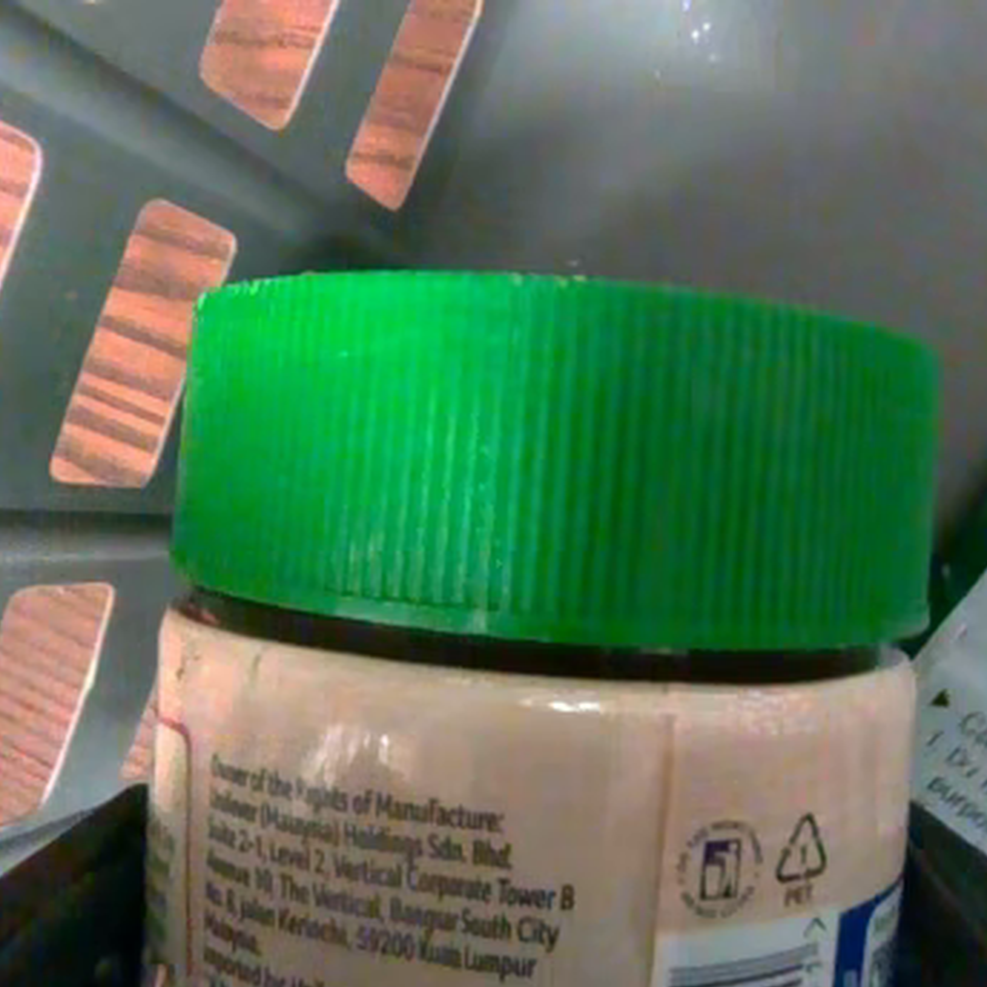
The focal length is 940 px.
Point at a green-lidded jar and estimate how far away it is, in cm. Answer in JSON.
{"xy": [555, 492], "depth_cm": 6.0}
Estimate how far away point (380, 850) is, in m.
0.06
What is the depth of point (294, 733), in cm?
6.3
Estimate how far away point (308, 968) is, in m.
0.06
